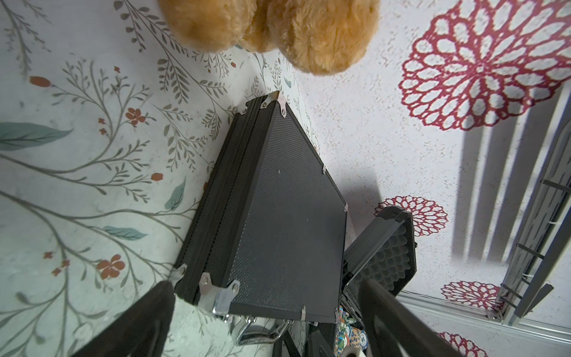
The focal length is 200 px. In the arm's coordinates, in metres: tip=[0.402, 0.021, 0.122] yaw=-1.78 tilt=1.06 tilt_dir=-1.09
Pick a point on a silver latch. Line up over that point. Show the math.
Silver latch: pixel (217, 296)
Where the gripper would land: (159, 255)
Error right in the image ≈ 0.010 m
Error up in the image ≈ -0.018 m
Image right, in the arm's axes = (cos(yaw), sin(yaw)) = (cos(-1.78), sin(-1.78)) = (-0.208, -0.978)
Image up, in the arm's axes = (-sin(yaw), cos(yaw)) = (0.978, -0.208)
Move = error right · image right + error up · image up = 0.010 · (-0.208, -0.978) + (-0.018) · (0.978, -0.208) = (-0.020, -0.006) m
Goal = tip + move = (0.402, 0.021) + (-0.020, -0.006) = (0.382, 0.015) m
Distance to move = √((-0.020)² + (-0.006)²) = 0.021 m
Lined up before moving (within 0.02 m)? 0.021 ≥ 0.02, so no
